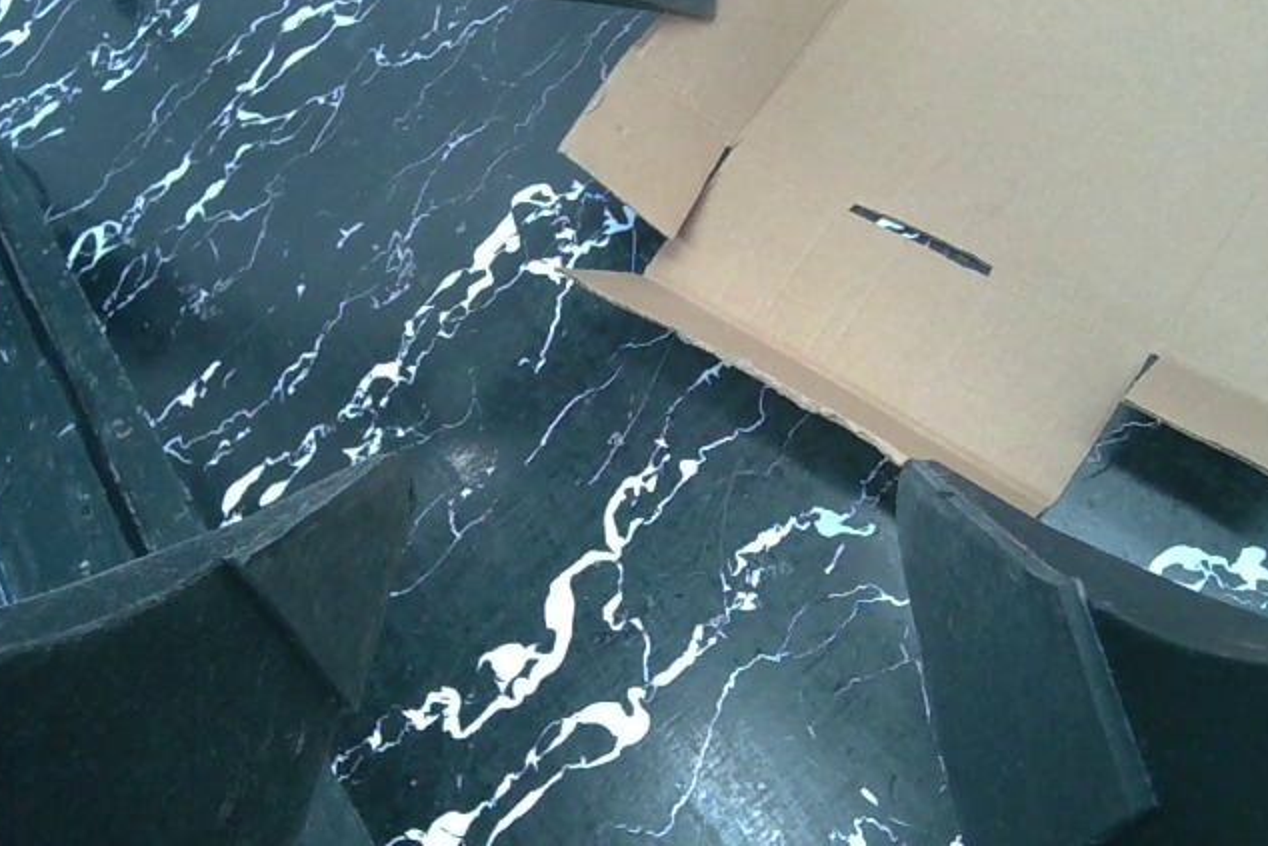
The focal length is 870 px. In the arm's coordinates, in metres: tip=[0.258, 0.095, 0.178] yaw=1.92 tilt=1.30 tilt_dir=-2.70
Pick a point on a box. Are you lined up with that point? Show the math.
Box: at (1143, 127)
Where the gripper would land if it went straight down: (803, 612)
Offset right in the picture ≈ 0.138 m
Offset up in the picture ≈ 0.167 m
Picture right, in the arm's axes = (cos(yaw), sin(yaw)) = (cos(1.92), sin(1.92)) = (-0.342, 0.940)
Picture up, in the arm's axes = (-sin(yaw), cos(yaw)) = (-0.940, -0.342)
Move = offset right × picture right + offset up × picture up = 0.138 × (-0.342, 0.940) + 0.167 × (-0.940, -0.342) = (-0.204, 0.073) m
New position = tip + move = (0.258, 0.095) + (-0.204, 0.073) = (0.054, 0.168) m
Distance to move = √((-0.204)² + 0.073²) = 0.217 m
Lined up (within 0.02 m)? 0.217 ≥ 0.02, so no
